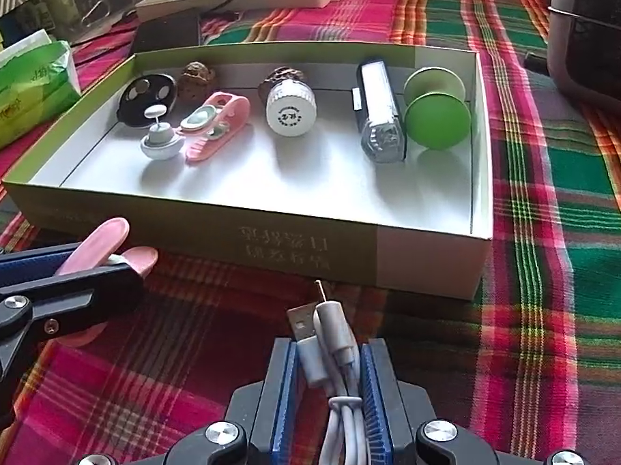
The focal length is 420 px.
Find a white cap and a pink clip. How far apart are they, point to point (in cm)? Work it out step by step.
White cap: at (291, 103), depth ≈ 21.2 cm
Pink clip: at (219, 119), depth ≈ 21.8 cm
Gap across the image ≈ 4.1 cm
Depth gap = 21.8 - 21.2 = 0.6 cm
Total distance = √(gap across the image² + depth gap²) = √(4.1² + 0.6²) = 4.1 cm
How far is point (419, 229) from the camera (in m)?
0.131
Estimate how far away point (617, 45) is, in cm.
18.9
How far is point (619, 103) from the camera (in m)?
0.213
